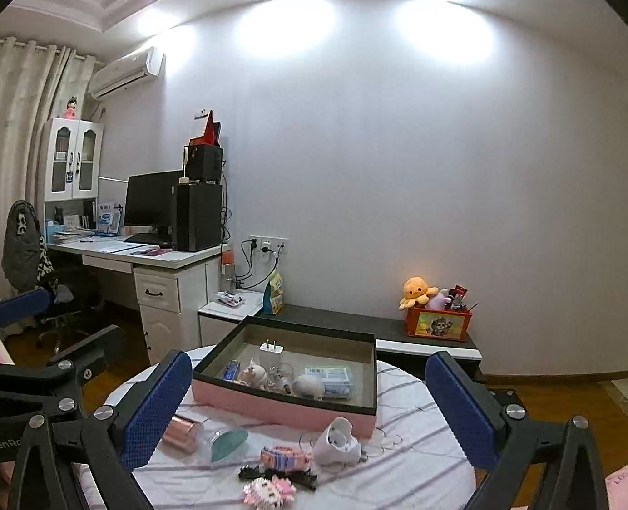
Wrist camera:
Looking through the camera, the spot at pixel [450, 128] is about 1.31 m away.
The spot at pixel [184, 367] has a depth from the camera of 0.10 m.
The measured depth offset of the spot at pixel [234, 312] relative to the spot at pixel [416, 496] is 1.17 m.
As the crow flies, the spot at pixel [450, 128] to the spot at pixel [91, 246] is 2.27 m.
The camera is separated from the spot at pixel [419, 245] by 1.45 m.
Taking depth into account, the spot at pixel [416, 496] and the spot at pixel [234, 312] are 1.28 m apart.
